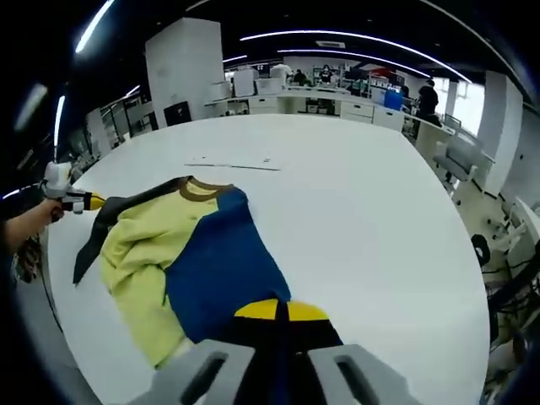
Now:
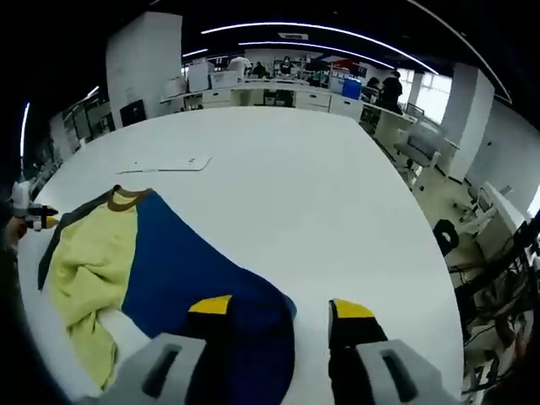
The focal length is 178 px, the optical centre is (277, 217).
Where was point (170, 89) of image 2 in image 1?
[216, 92]
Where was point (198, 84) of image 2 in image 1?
[244, 90]
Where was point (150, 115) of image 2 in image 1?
[195, 116]
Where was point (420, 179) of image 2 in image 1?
[457, 193]
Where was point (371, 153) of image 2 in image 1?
[420, 166]
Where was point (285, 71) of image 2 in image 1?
[325, 79]
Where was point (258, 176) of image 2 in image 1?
[332, 180]
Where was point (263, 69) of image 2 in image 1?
[304, 77]
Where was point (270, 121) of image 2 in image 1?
[328, 130]
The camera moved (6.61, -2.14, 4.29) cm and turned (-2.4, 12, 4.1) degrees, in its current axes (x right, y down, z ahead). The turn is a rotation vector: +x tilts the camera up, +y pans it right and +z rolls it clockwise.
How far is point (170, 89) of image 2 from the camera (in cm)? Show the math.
Same point in image 1: (216, 92)
Lens distortion: too large to triangulate
Depth by eye: about 158.3 cm
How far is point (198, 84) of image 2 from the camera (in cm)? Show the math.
Same point in image 1: (244, 90)
Lens distortion: too large to triangulate
Depth by eye: about 160.8 cm
